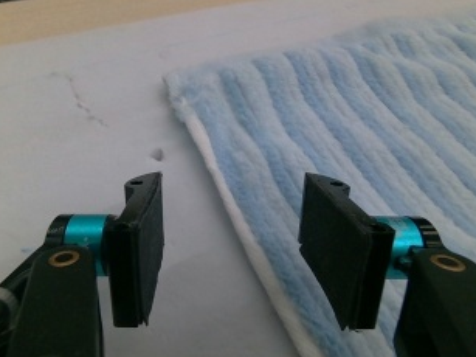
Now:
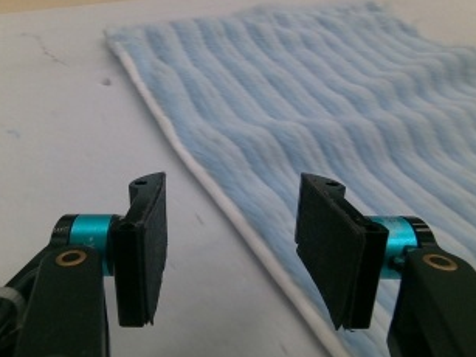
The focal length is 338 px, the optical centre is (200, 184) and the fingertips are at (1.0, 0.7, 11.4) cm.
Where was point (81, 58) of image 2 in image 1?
[126, 113]
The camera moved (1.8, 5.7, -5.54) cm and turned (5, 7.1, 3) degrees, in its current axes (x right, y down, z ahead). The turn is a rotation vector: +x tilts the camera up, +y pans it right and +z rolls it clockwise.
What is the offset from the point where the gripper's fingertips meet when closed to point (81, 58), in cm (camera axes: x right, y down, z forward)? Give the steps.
Same point in image 1: (126, 113)
Lens distortion: small
Without the rotation = (126, 113) rotated by (-5, -7.1, -3) degrees = (79, 146)
Shift in y = 146 - 58 = 88 px
Pixels from centre = 146 - 184 = -38 px
Depth = (focal length * move down - pixels from centre * move ahead) / shift = (338 * 5.7 - (-38) * (-5.54)) / 88 = (1926.6 - 210.52) / 88 = 1716.08 / 88 = 19.5 cm
Right of the camera = (x - centre x) * depth / focal length = (81 - 200) * 19.5 / 338 = -6.9 cm
Down from the camera = (y - centre y) * depth / focal length = (58 - 184) * 19.5 / 338 = -7.3 cm
From the fingertips = (right, down, depth) - fingertips = (-6.9, -7.3, 19.5) - (1.0, 0.7, 11.4) = (-7.9, -8.0, 8.1) cm
Is that point where the fingertips would close? no
